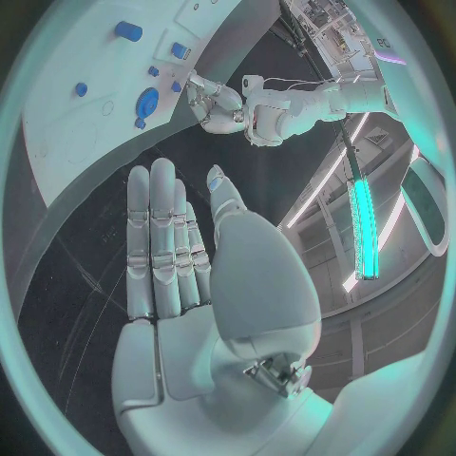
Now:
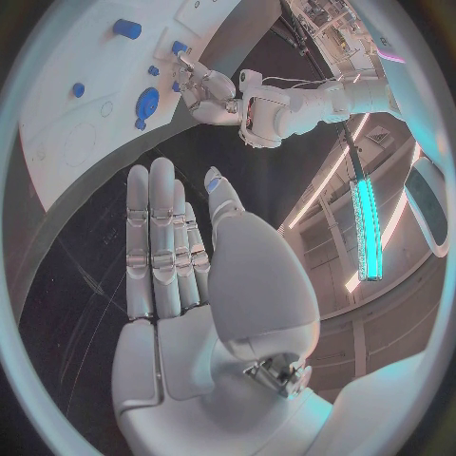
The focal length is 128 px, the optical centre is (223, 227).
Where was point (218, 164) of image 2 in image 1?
[219, 162]
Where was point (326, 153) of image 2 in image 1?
[324, 153]
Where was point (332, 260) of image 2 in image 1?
[330, 260]
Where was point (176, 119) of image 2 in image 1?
[175, 118]
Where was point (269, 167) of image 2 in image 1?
[267, 167]
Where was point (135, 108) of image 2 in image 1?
[135, 108]
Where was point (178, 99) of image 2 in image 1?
[177, 99]
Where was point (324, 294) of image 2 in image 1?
[322, 294]
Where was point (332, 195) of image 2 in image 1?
[330, 195]
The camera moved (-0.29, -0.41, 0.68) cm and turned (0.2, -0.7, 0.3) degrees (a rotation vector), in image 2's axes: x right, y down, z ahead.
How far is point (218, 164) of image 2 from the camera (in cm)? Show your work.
Same point in image 1: (219, 162)
Lens distortion: too large to triangulate
Depth by eye ≈ 108.7 cm
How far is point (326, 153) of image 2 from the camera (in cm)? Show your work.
Same point in image 1: (324, 153)
Lens distortion: too large to triangulate
Depth by eye ≈ 100.3 cm
